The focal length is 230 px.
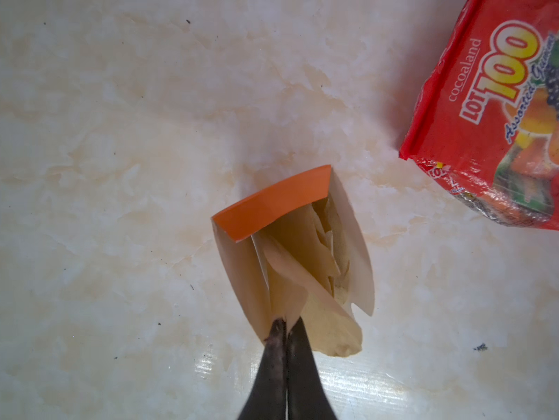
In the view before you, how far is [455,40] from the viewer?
0.163 m

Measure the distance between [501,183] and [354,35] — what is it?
0.531 feet

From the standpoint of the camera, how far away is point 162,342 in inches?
8.51

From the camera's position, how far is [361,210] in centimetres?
20.9

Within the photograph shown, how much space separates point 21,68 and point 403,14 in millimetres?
334

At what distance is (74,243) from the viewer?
0.690 ft

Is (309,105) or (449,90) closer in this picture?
(449,90)

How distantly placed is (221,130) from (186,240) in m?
0.096

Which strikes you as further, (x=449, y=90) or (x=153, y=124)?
(x=153, y=124)

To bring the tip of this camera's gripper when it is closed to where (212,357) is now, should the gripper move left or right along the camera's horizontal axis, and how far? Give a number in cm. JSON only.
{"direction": "left", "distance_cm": 6.1}

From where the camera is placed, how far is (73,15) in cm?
19.9

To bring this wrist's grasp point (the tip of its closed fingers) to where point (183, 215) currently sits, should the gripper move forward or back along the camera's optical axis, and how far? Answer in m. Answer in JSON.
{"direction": "forward", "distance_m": 0.113}

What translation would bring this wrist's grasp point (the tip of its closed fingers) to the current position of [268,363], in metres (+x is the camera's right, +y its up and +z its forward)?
(-0.005, 0.005, -0.025)

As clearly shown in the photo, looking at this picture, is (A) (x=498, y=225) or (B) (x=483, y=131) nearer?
(B) (x=483, y=131)

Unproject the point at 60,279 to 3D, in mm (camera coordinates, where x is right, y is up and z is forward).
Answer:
(-192, -56, 212)

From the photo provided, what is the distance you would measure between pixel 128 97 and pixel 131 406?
0.838ft

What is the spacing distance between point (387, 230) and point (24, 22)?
14.07 inches

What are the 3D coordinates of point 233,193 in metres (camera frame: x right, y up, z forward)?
(-0.040, 0.014, 0.208)

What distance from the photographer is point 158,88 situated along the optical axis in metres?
0.202

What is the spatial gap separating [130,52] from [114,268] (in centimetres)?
17.6

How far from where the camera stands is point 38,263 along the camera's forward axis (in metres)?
0.211

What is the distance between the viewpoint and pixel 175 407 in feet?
0.722

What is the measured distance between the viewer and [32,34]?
0.199 m

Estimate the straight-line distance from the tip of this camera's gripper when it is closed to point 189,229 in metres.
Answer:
0.143

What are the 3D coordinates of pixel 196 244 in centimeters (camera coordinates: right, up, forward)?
(-7.3, -2.8, 21.1)
